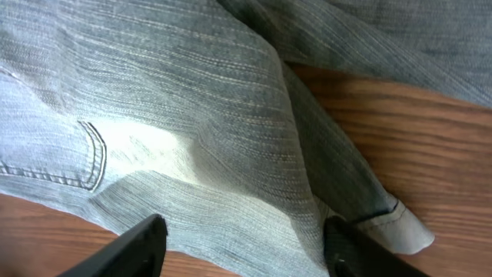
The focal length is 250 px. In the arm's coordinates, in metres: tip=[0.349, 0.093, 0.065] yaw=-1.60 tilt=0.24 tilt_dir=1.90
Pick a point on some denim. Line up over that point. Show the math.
Denim: at (164, 122)
Where the gripper would land: (270, 137)
Offset right in the picture: about -0.052 m
Offset up in the picture: about 0.021 m
Picture right, in the arm's axes = (cos(yaw), sin(yaw)) = (cos(-1.60), sin(-1.60)) = (-0.029, -1.000)
Picture up, in the arm's axes = (-sin(yaw), cos(yaw)) = (1.000, -0.029)
Move = offset right * picture right + offset up * picture up = -0.052 * (-0.029, -1.000) + 0.021 * (1.000, -0.029) = (0.023, 0.051) m
New position = tip + move = (0.349, 0.093) + (0.023, 0.051) = (0.372, 0.144) m
Distance to move = sqrt(0.023^2 + 0.051^2) = 0.056 m
Lined up before the move (within 0.02 m)? 0.056 >= 0.02, so no
